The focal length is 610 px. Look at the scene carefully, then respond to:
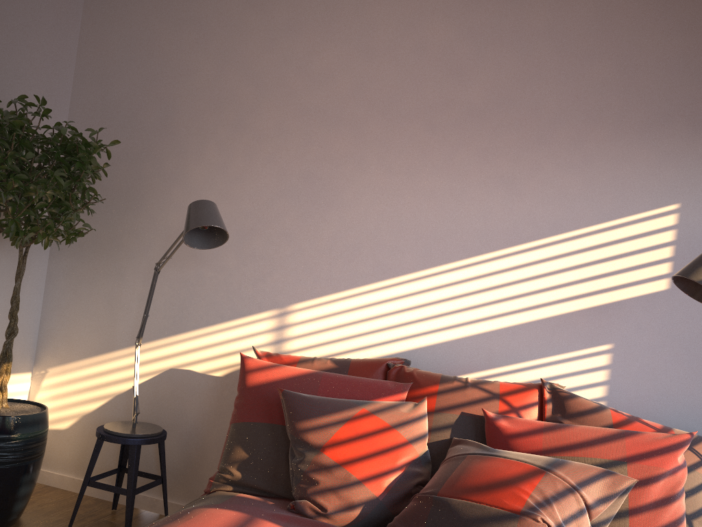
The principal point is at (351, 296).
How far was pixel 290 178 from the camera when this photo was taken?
3153 millimetres

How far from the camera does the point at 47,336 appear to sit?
352 cm

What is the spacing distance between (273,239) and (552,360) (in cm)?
150

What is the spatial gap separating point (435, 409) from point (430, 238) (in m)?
0.86

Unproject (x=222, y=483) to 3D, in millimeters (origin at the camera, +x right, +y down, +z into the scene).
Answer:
(-487, 705, 2298)

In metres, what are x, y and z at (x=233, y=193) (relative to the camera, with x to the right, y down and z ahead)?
(-0.63, -0.55, 3.24)

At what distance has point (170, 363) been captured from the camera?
10.8ft

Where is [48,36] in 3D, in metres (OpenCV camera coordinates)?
(-1.67, -1.44, 3.35)

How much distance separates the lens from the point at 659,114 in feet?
8.79

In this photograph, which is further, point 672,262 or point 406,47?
point 406,47

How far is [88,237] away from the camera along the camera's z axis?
348 centimetres

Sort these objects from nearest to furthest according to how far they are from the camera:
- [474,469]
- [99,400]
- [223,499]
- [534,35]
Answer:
[474,469]
[223,499]
[534,35]
[99,400]

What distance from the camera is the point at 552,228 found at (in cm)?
278

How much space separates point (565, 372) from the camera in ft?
8.97

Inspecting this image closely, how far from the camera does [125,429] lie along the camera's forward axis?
2.97 metres

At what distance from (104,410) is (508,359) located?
2213 mm

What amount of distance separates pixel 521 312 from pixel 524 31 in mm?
1324

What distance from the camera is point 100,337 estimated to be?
343cm

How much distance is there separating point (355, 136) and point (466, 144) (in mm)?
558

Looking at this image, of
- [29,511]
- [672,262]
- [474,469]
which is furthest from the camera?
[29,511]

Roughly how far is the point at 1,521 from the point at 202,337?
1.24m

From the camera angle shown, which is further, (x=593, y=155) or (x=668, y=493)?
(x=593, y=155)

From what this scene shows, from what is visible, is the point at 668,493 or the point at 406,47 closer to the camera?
the point at 668,493
